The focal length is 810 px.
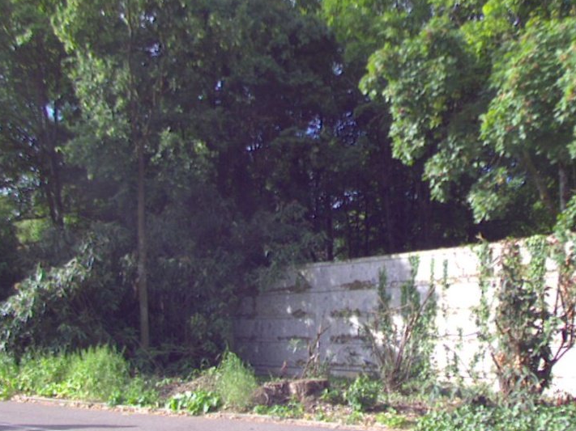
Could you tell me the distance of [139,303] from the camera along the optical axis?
2138cm

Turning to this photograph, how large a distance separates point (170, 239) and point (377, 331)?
5.57 m

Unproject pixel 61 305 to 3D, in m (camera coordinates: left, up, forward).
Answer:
(5.06, -1.97, 18.07)

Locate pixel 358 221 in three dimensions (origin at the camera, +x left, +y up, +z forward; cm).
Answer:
(-383, -35, 4400)

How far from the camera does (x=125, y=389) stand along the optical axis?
37.0 ft

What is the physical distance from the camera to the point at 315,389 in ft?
32.7

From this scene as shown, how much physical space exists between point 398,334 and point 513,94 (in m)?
7.09

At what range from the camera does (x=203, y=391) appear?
10.2 m

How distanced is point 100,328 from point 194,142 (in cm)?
563

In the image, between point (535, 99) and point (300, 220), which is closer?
point (535, 99)

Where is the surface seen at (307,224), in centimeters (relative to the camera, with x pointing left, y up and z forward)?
(-48, -23, 1923)

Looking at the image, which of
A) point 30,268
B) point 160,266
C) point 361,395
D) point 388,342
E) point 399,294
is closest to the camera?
point 361,395

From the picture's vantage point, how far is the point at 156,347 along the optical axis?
56.2 ft

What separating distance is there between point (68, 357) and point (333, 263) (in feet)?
20.8

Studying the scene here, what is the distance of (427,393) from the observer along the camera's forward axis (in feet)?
29.2

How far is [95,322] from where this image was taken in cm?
1402

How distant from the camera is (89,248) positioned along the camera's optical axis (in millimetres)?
16255

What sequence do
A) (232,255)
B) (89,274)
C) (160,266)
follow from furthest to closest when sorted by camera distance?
(232,255)
(160,266)
(89,274)

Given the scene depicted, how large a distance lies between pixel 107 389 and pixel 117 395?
3.20 ft

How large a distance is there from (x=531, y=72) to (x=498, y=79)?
13.0 inches

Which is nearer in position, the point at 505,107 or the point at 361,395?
the point at 505,107

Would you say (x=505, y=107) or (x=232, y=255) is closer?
(x=505, y=107)

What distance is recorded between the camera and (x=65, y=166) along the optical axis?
25765 mm
